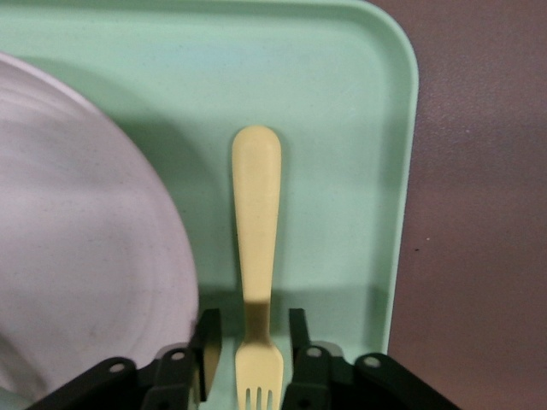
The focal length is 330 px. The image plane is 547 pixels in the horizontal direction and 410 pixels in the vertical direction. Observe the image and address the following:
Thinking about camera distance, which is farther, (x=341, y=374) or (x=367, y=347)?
(x=367, y=347)

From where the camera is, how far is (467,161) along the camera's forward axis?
0.158 meters

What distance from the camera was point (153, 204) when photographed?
151mm

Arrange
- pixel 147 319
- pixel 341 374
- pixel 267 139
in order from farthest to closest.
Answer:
1. pixel 147 319
2. pixel 267 139
3. pixel 341 374

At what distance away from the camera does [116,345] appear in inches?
6.53

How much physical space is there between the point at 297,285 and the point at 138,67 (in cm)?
12.4

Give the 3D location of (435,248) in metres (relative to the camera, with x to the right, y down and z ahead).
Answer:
(0.081, 0.022, 0.168)

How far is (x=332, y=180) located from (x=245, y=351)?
9.3 centimetres

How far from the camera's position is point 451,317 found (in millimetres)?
176

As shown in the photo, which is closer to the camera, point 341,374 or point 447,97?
point 341,374

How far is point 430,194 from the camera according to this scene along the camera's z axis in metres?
0.161

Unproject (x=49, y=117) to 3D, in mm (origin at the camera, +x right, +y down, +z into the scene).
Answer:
(-95, -37, 138)

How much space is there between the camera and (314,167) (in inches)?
6.03

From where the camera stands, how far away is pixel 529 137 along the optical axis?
157 millimetres

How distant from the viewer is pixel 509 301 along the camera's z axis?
0.175 m

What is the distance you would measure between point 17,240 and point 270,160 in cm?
12.5

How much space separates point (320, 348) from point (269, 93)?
0.348 feet

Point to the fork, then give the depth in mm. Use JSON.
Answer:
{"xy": [256, 221], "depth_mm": 146}

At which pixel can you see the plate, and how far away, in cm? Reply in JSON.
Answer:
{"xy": [77, 240], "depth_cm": 15.4}
